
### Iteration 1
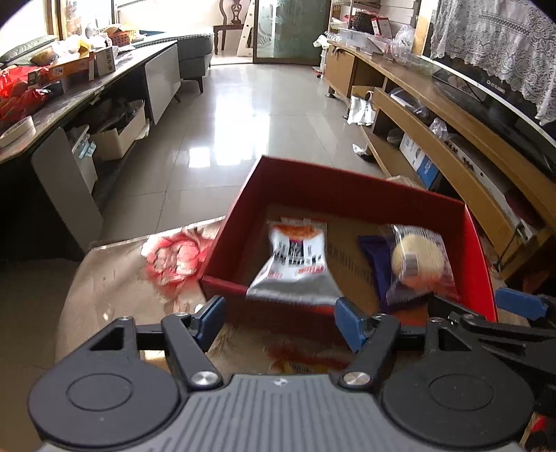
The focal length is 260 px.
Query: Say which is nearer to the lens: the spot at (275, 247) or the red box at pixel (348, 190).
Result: the spot at (275, 247)
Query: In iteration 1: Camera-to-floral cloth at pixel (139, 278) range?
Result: Depth: 25.9cm.

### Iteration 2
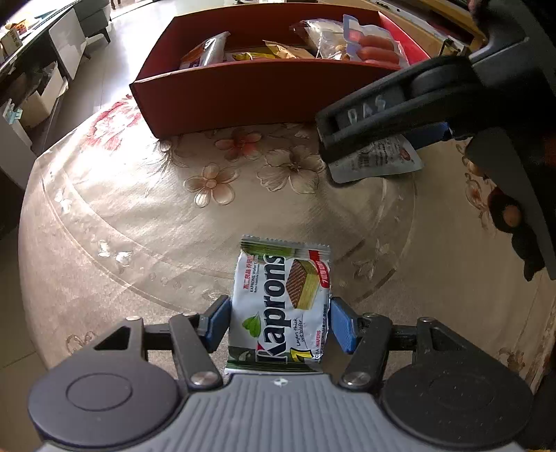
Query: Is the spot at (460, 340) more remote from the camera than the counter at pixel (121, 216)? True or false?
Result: false
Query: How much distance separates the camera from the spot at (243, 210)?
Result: That's 18.6cm.
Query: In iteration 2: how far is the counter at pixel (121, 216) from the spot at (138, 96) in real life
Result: 9.8cm
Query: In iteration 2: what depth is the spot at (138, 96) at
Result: Roughly 16.0cm.
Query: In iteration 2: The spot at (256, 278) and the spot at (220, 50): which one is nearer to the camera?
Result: Should be the spot at (256, 278).
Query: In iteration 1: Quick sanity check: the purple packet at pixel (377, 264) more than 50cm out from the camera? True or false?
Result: false
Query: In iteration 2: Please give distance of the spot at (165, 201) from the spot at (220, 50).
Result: Around 17.2cm, point to point.
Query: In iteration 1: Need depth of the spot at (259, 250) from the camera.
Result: About 29.5cm.
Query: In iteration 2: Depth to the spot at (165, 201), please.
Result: Somewhere near 18.7cm.
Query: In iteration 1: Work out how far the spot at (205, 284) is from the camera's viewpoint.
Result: Roughly 19.3cm.
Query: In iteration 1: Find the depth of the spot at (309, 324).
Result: 20.4cm.
